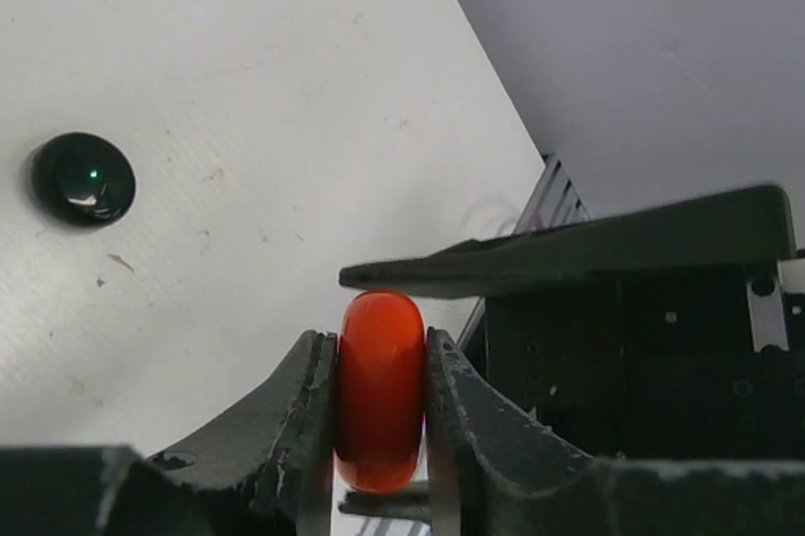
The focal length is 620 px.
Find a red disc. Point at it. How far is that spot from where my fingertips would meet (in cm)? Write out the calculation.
Where the fingertips would meet: at (382, 342), depth ~ 14.9 cm
Red disc: at (383, 341), depth ~ 12.9 cm
Forward = object depth - fingertip depth = 12.9 - 14.9 = -2.0 cm
Right of the fingertips ~ 0.0 cm
Down from the fingertips ~ -0.3 cm
Total distance = sqrt(forward**2 + right**2 + down**2) = sqrt((-2.0)**2 + 0.0**2 + (-0.3)**2) = 2.0 cm
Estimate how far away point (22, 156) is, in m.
0.299
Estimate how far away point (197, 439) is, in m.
0.082
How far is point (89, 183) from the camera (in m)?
0.300
